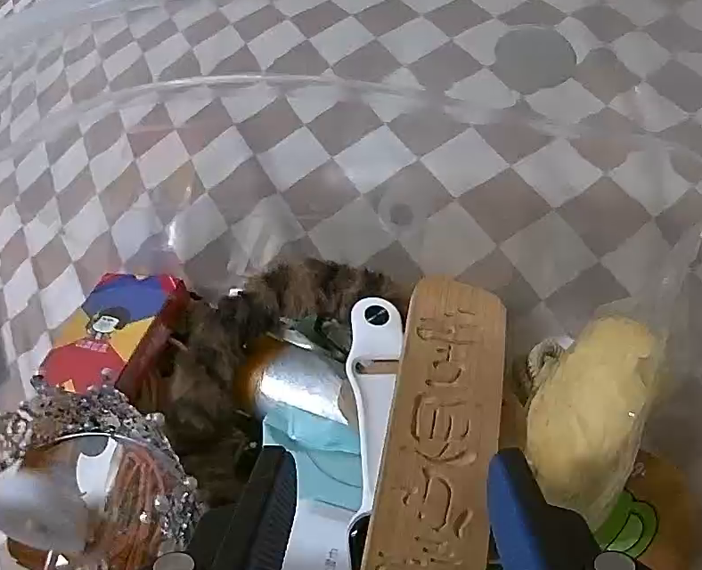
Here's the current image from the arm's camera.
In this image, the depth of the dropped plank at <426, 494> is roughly 18.2 centimeters.
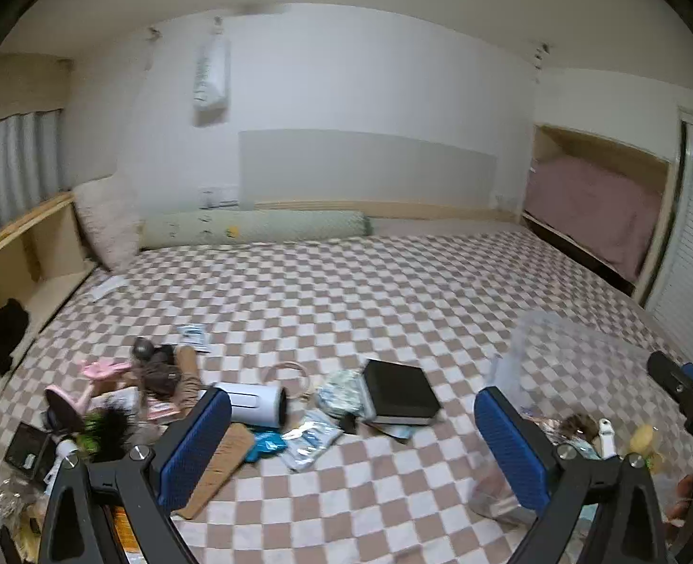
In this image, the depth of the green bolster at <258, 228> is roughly 102.3 centimeters.
